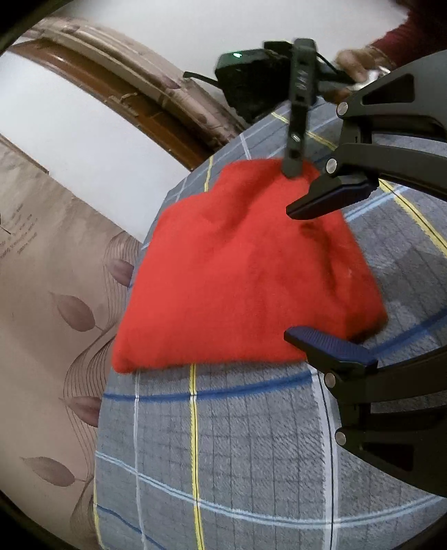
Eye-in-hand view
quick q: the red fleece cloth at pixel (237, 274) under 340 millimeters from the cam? yes
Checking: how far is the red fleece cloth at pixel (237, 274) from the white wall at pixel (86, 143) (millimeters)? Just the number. 635
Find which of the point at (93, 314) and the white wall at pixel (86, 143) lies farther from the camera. white wall at pixel (86, 143)
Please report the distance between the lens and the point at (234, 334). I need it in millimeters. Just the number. 132
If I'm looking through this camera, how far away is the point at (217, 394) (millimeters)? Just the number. 149
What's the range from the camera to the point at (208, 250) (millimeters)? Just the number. 165
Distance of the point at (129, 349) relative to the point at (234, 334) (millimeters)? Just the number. 116
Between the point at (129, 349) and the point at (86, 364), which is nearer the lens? point at (129, 349)
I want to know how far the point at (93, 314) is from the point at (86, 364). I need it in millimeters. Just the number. 89
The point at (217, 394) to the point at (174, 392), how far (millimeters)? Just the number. 60
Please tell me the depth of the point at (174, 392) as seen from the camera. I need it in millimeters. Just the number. 182
